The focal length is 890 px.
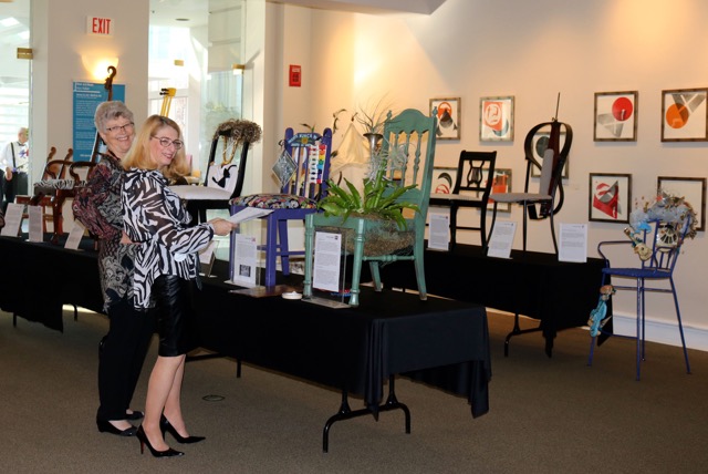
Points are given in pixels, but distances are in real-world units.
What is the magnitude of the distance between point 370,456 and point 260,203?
1.23m

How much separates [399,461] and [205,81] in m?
7.64

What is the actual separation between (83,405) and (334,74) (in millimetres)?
5619

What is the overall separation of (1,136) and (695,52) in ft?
24.7

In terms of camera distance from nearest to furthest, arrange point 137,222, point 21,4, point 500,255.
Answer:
point 137,222 < point 500,255 < point 21,4

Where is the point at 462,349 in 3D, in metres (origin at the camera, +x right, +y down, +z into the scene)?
(0.42, 0.44, 3.46)

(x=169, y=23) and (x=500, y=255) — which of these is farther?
(x=169, y=23)

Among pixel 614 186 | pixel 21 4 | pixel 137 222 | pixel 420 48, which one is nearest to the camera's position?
pixel 137 222

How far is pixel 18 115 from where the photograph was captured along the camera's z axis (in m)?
10.0

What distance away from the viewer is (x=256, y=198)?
160 inches

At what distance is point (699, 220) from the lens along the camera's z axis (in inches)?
237

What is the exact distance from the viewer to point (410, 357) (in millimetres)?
3303

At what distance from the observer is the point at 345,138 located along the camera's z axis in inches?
301

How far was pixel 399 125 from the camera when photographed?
4.04 metres

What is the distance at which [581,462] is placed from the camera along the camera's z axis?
11.4ft

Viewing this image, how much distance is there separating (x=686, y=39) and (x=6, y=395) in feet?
15.8

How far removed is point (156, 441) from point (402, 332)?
1.02m

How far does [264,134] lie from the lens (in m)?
9.39

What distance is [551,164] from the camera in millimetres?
6137

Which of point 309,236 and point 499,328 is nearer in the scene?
point 309,236

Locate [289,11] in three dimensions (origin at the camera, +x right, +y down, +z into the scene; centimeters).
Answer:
(-68, -236, 931)

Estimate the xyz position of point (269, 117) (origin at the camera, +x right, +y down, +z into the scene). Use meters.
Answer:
(-0.90, -1.26, 9.44)
